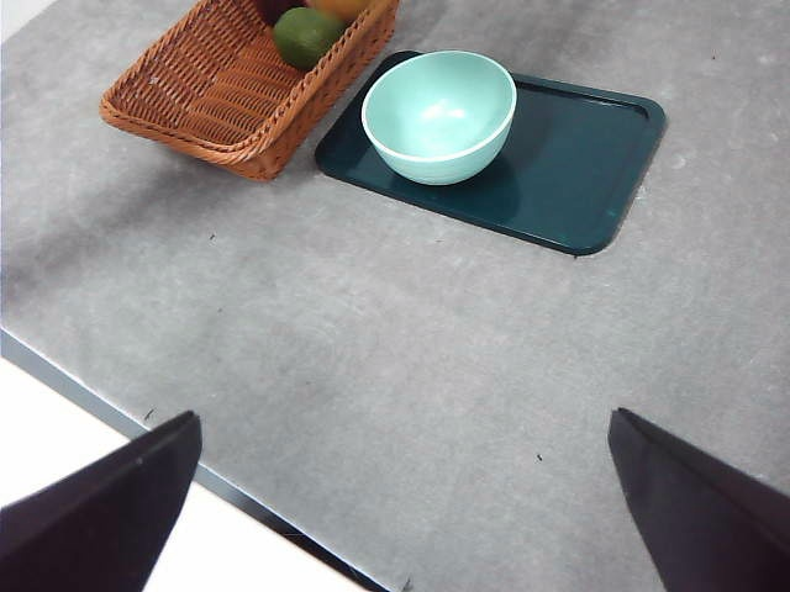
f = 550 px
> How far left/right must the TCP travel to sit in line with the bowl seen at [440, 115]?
right: 1.2 inches
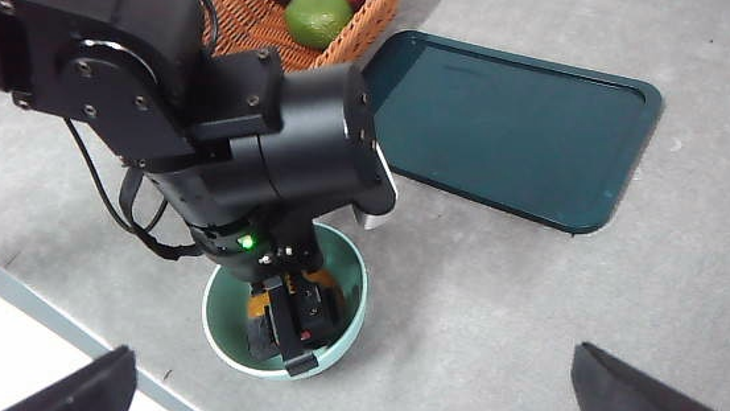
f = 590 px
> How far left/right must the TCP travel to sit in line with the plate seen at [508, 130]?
right: 5.3 inches
